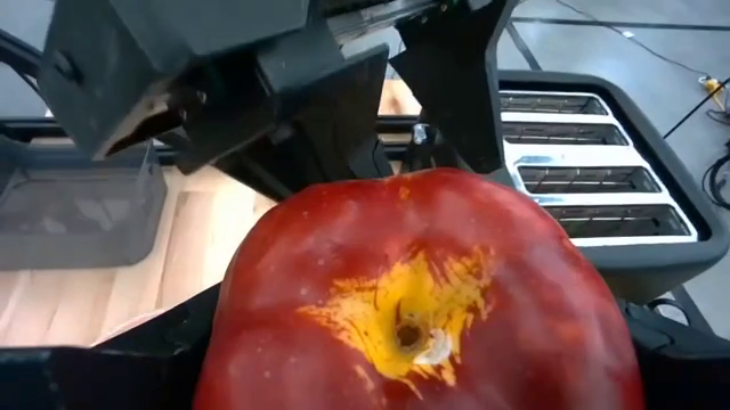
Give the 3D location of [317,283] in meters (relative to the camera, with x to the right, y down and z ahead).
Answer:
(-0.007, 0.012, 0.061)

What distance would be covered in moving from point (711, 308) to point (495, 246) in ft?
6.260

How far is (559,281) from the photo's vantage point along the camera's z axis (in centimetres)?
6.1

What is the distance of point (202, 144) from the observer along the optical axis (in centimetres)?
9.2

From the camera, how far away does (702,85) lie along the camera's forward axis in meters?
2.264

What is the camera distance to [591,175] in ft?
1.107

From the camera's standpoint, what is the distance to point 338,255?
6.3cm

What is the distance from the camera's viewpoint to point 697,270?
11.58 inches

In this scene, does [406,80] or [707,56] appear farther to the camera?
[707,56]

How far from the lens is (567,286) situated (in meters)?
0.061

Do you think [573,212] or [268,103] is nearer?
[268,103]

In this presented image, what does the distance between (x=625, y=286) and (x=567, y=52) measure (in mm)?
2526

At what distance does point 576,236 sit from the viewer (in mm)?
299

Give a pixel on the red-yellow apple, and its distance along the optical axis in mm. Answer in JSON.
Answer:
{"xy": [416, 284], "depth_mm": 62}

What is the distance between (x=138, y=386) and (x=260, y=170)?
68mm

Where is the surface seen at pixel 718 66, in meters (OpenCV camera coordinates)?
(2.348, -0.927, 2.422)

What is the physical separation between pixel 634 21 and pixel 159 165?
3.410 meters

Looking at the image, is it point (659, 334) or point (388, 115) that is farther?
point (388, 115)
